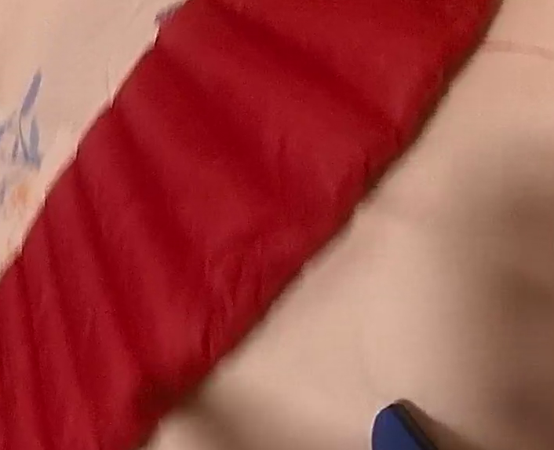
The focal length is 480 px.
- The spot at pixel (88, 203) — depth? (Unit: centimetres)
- 19.6 centimetres.
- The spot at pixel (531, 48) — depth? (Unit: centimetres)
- 11.8 centimetres.
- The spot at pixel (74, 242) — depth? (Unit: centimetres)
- 19.6 centimetres.
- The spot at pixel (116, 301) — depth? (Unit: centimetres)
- 16.5 centimetres.
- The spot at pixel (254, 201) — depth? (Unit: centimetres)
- 14.1 centimetres.
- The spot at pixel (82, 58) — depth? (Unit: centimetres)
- 33.8 centimetres.
